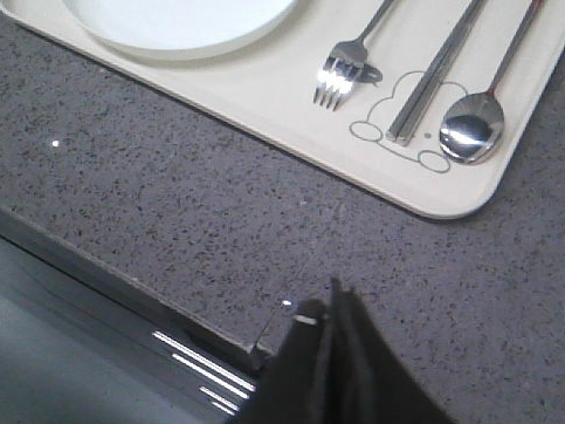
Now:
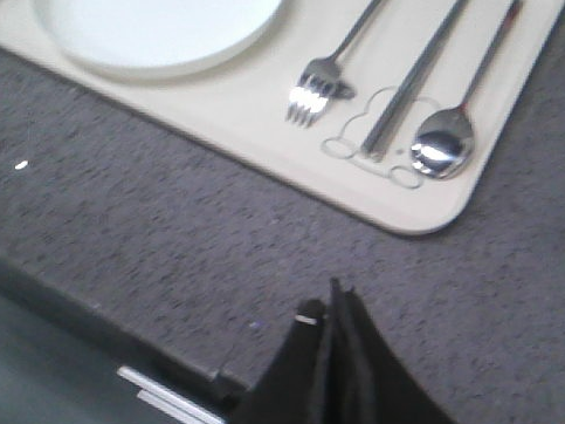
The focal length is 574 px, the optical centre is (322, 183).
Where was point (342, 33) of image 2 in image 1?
[369, 15]
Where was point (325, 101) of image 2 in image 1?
[351, 84]
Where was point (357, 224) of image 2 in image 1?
[386, 207]
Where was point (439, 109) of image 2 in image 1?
[467, 93]
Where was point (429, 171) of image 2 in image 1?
[459, 155]
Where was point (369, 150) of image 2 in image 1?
[396, 133]
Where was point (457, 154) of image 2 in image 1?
[487, 138]
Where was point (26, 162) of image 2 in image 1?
[60, 140]
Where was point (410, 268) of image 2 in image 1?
[439, 252]
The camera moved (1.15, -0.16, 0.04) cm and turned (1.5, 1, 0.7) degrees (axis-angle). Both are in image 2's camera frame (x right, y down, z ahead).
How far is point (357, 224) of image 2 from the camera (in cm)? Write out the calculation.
In image 1: (386, 207)
Lens distortion: small
With the camera's turn undone = (386, 207) rotated by (-1.5, -1, -0.7) degrees = (376, 221)
Parallax in x = 376 - 357 = 19 px
Pixels from centre = 376 - 322 = 54 px
Depth = (focal length × move right - pixels from centre × move ahead) / parallax = (574 × 1.15 - 54 × 0.04) / 19 = (660.1 - 2.16) / 19 = 657.94 / 19 = 34.6 cm
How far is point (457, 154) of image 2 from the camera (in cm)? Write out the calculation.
In image 1: (487, 138)
Lens distortion: small
With the camera's turn undone = (487, 138) rotated by (-1.5, -1, -0.7) degrees = (475, 151)
Parallax in x = 475 - 457 = 18 px
Pixels from centre = 475 - 322 = 153 px
Depth = (focal length × move right - pixels from centre × move ahead) / parallax = (574 × 1.15 - 153 × 0.04) / 18 = (660.1 - 6.12) / 18 = 653.98 / 18 = 36.3 cm
